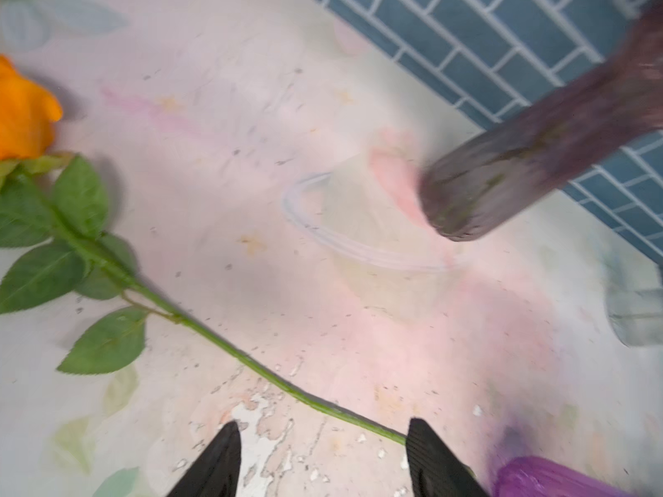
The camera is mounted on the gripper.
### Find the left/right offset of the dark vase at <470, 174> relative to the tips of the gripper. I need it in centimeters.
That's 15 centimeters to the right.

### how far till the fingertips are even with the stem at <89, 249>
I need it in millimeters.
112 millimeters along the approach axis.

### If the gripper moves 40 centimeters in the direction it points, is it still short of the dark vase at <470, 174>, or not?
no

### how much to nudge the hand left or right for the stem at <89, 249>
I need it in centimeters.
From here, 16 centimeters to the left.

